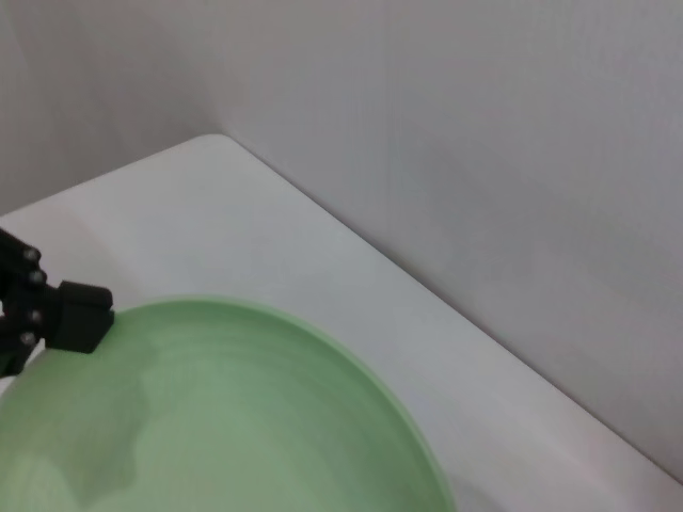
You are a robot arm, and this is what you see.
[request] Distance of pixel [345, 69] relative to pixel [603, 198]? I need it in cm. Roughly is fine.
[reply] Just about 22 cm.
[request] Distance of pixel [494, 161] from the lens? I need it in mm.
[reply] Pixel [494, 161] sits about 410 mm away.
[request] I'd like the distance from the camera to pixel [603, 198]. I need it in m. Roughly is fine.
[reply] The depth is 0.36 m.
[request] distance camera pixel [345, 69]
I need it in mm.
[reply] About 484 mm.
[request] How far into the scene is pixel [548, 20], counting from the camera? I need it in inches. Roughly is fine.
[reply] Maybe 13 in.
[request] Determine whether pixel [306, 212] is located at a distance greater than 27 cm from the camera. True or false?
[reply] true
